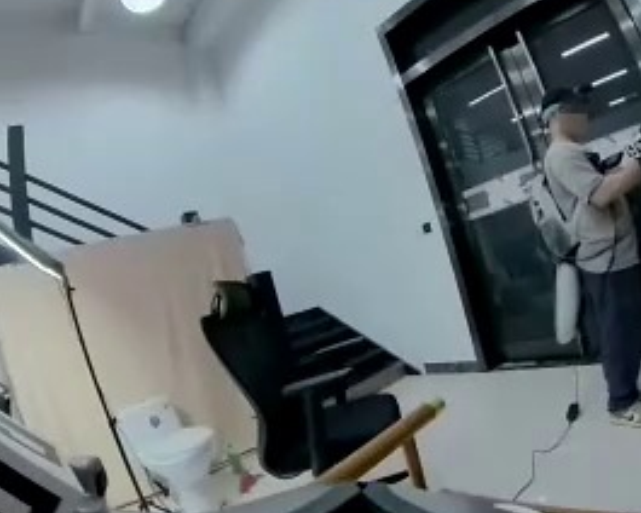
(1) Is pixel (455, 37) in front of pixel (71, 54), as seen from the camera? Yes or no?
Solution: yes
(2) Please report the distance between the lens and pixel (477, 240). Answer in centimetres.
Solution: 293
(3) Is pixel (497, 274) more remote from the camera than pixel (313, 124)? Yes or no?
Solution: no
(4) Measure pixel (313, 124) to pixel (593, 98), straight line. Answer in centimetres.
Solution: 270
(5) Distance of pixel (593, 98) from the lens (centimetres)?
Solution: 208
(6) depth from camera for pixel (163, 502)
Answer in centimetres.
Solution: 205
